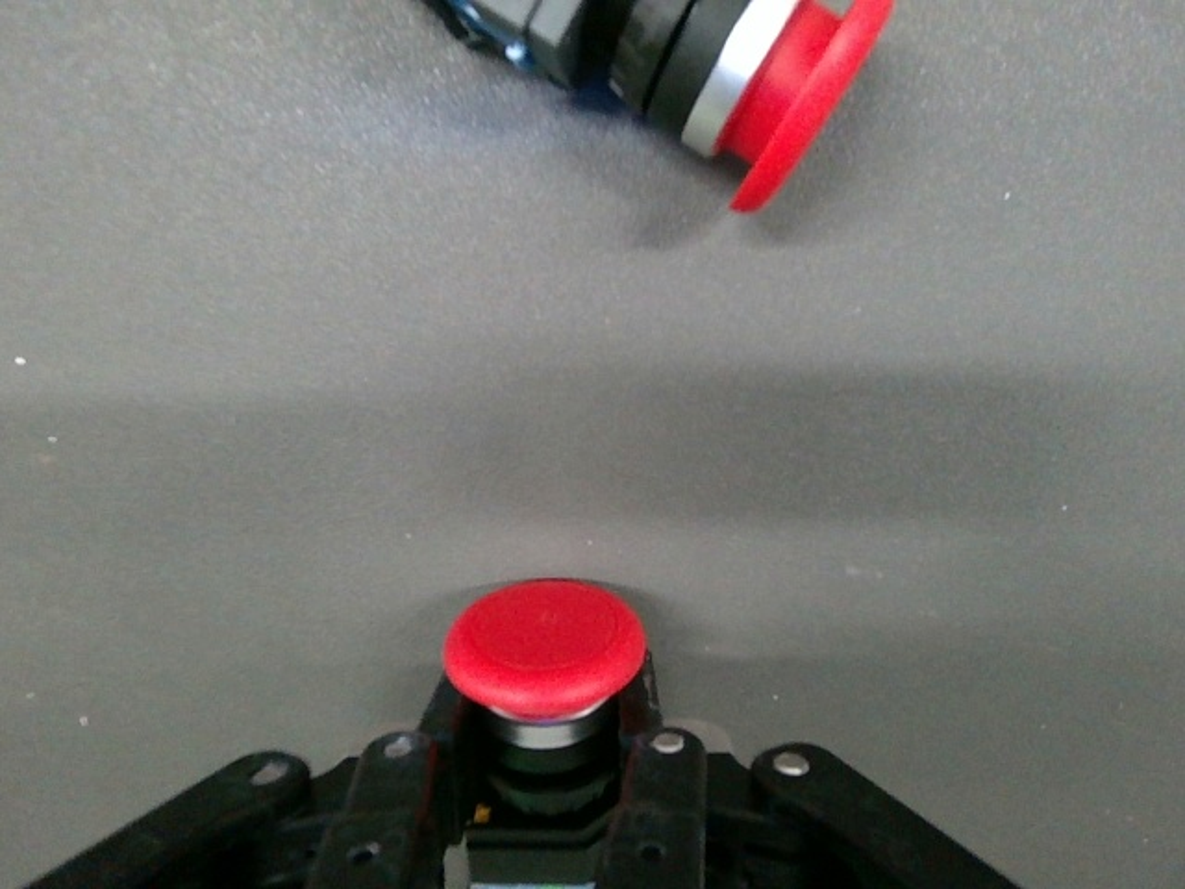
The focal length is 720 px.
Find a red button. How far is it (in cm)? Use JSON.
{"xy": [541, 649], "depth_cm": 13.5}
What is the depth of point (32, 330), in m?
0.145
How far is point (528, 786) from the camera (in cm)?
13.4
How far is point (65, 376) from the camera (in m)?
0.147
